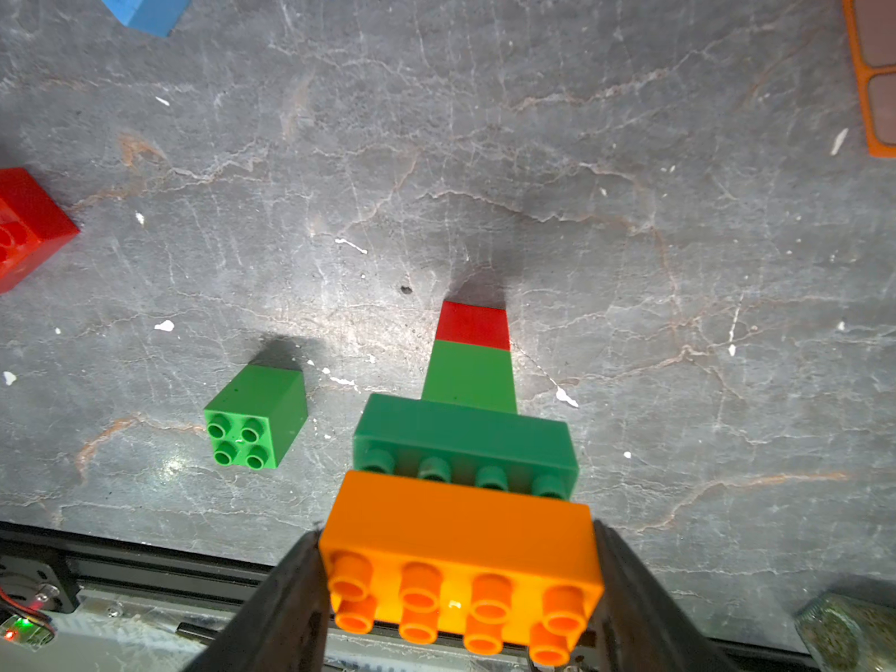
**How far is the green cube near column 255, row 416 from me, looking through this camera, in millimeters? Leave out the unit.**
178

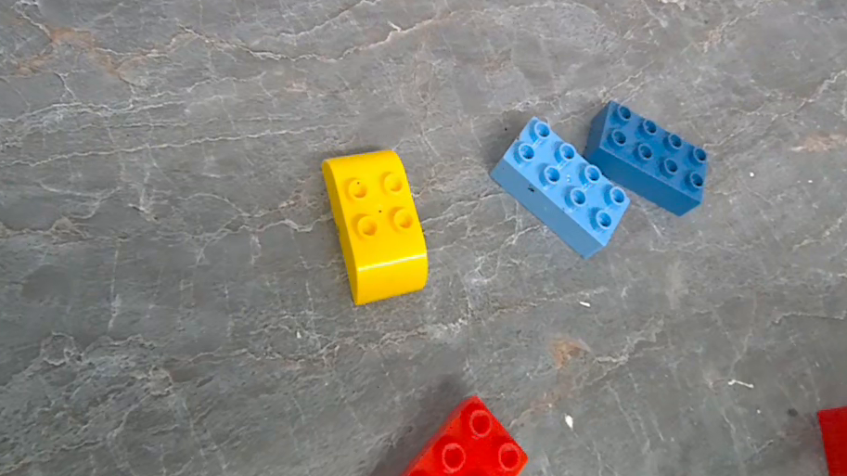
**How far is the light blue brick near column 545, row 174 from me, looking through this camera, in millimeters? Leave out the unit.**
298

